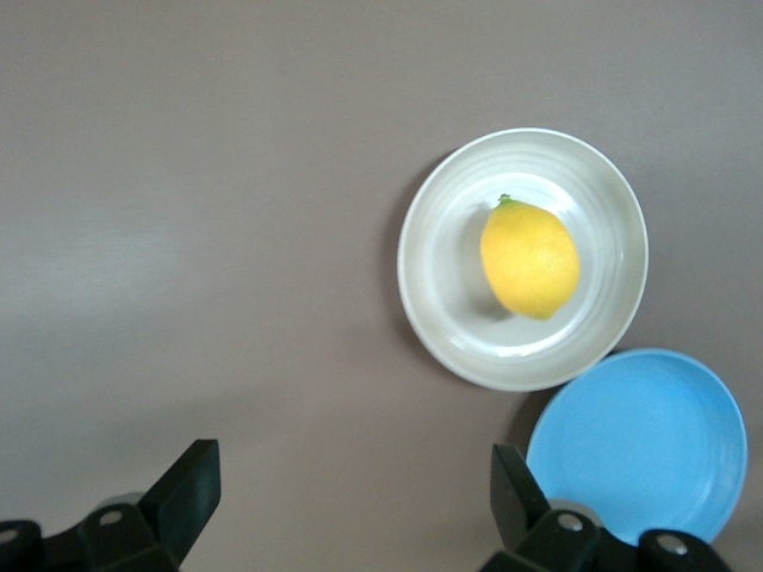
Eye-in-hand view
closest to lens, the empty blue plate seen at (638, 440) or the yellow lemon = yellow lemon
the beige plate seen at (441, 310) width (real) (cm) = 20
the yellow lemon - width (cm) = 7
